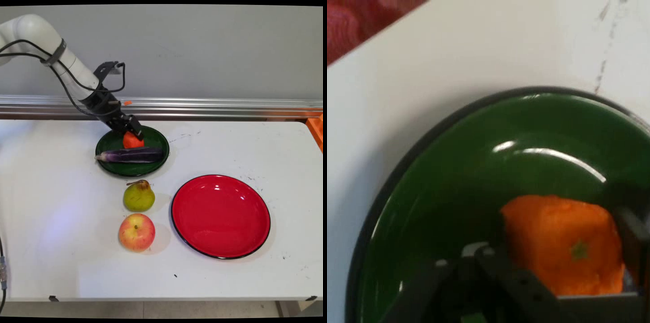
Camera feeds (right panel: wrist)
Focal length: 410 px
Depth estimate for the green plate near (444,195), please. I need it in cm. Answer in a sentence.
Looking through the camera, the green plate near (444,195) is about 22.2 cm away.

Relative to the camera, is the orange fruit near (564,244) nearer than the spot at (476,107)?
yes

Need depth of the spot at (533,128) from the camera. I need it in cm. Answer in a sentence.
The camera sees the spot at (533,128) at a depth of 24.2 cm.

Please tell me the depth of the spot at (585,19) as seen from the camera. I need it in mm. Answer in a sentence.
In camera coordinates, the spot at (585,19) has a depth of 288 mm.

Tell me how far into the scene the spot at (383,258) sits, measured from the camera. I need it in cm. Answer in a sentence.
The spot at (383,258) lies at roughly 19.4 cm from the camera.

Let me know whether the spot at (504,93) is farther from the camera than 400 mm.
no

